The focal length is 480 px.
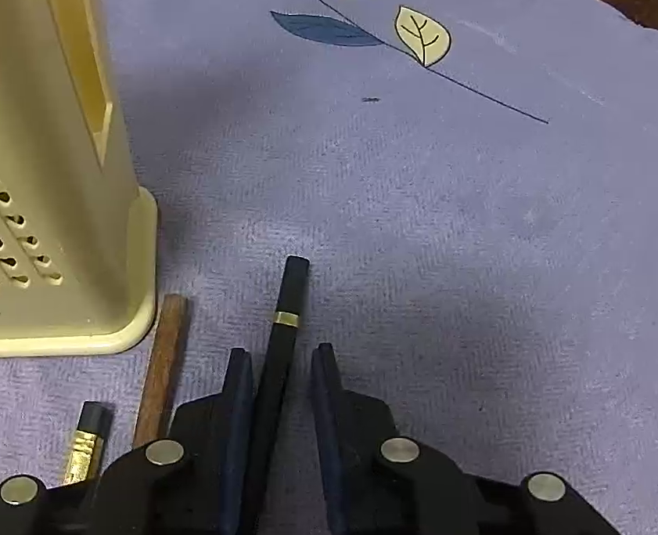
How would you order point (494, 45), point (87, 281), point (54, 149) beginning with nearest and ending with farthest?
point (54, 149)
point (87, 281)
point (494, 45)

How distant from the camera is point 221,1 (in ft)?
0.777

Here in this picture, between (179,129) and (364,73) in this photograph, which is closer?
(179,129)

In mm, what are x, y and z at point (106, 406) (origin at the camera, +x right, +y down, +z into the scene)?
(-60, 39, 118)

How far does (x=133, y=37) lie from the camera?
214 millimetres

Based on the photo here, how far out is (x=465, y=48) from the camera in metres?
0.227

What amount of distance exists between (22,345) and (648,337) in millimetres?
201

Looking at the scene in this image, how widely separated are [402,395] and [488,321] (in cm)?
3.6

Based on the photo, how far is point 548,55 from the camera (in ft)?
0.761

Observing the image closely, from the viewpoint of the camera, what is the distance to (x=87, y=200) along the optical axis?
88mm

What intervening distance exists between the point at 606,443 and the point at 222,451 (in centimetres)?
11.1

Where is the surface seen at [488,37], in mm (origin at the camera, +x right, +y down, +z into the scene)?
(92, -126, 236)

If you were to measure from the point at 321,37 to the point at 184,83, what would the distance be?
0.244 ft

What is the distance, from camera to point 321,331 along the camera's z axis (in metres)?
0.137

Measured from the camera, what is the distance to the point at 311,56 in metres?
0.211

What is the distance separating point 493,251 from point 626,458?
0.270ft

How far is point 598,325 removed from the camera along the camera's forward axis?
14.2 centimetres

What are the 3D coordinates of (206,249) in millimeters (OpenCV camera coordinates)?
(-39, -6, 148)

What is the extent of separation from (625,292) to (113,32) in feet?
0.877

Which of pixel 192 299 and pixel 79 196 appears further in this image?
pixel 192 299

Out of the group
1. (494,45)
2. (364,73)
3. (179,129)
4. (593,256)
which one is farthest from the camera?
(494,45)

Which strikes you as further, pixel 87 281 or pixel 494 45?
pixel 494 45

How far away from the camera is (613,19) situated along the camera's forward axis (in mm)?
275
